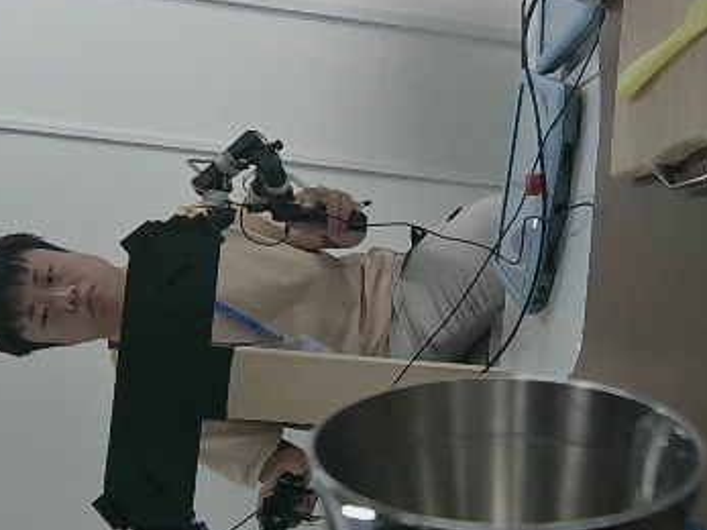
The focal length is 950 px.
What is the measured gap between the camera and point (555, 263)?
1171 mm

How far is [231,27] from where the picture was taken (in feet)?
8.770

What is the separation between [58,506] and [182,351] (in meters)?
1.459

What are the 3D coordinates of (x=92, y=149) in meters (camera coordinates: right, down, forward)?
(-0.701, -0.311, 2.624)

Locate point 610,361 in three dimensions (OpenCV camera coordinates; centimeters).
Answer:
(18.3, 6.9, 66.2)

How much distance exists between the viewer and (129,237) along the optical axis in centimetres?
129.9

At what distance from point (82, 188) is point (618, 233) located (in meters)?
2.156

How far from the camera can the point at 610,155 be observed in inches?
27.72

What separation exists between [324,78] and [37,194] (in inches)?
32.99

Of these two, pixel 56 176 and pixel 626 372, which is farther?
pixel 56 176

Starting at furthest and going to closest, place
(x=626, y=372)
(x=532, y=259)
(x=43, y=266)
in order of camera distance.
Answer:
(x=43, y=266) → (x=532, y=259) → (x=626, y=372)

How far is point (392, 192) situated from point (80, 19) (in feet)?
3.171

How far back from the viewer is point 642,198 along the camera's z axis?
63.0cm

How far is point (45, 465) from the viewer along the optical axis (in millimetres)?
2556

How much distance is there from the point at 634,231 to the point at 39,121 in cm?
226.1

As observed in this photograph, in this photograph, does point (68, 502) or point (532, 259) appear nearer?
point (532, 259)

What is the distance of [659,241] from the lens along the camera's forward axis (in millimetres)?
595

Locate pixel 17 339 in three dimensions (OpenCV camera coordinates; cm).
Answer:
(-64.1, 14.3, 186.6)

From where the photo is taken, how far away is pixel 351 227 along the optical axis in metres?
1.587

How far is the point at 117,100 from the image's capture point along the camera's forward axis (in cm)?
264.3

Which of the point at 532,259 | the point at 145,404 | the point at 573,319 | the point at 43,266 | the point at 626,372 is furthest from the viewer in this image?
the point at 43,266

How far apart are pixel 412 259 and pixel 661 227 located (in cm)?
111.1
